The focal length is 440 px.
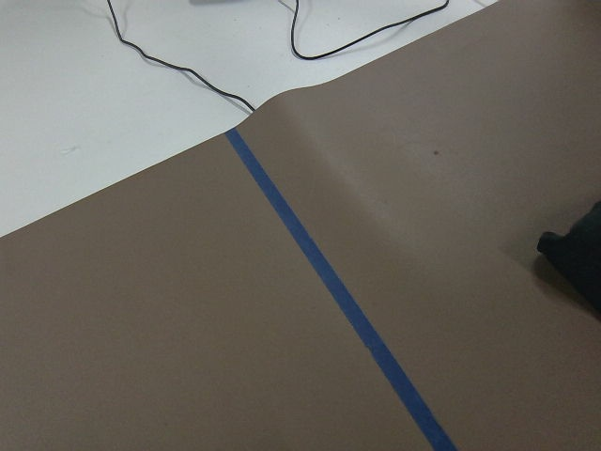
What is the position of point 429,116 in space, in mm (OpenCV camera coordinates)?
(102, -89, 347)

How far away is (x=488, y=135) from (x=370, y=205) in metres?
0.109

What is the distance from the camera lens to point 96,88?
586 millimetres

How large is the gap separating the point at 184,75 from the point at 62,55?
0.686 ft

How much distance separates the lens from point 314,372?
0.251m

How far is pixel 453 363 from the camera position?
0.244 meters

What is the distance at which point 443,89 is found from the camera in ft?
1.186

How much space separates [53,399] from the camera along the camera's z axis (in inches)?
10.27

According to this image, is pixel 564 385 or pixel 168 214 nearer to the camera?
pixel 564 385

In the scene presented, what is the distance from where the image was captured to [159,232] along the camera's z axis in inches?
12.48

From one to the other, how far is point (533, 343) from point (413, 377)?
70mm

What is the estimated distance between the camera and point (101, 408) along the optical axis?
10.04 inches

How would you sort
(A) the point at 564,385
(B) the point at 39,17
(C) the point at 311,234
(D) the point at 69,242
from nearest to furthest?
(A) the point at 564,385, (C) the point at 311,234, (D) the point at 69,242, (B) the point at 39,17

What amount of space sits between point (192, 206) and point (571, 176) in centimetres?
27.0

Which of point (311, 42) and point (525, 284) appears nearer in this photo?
point (525, 284)

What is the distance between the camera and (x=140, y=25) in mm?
660

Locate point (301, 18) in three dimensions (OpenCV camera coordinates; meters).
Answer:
(0.001, -0.299, 0.622)

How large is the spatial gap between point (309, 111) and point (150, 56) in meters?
0.361

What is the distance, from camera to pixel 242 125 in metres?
0.365

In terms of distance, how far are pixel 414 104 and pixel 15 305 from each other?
0.332 meters

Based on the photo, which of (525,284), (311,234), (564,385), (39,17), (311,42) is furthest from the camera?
(39,17)

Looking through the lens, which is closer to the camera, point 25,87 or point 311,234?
point 311,234

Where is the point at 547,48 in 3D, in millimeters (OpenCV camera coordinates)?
(212, -154, 373)
